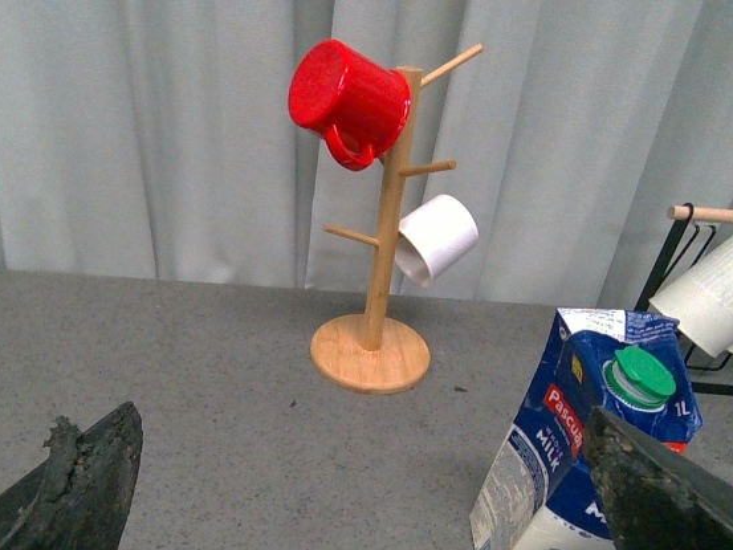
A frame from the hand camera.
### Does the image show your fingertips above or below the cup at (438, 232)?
below

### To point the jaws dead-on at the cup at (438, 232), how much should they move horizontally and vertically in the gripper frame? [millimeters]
113 millimeters to the right, then 104 millimeters down

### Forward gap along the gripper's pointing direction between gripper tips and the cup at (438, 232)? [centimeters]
40.0 centimeters

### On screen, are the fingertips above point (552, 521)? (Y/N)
Y

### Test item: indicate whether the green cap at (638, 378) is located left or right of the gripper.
right

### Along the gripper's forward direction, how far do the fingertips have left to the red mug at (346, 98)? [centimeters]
33.0 centimeters

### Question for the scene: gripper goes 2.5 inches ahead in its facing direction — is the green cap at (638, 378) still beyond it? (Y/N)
Y

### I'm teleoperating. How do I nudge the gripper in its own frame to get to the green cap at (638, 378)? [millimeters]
152 millimeters to the right, then 82 millimeters down, then 132 millimeters forward

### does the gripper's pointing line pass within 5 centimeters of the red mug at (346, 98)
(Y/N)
Y

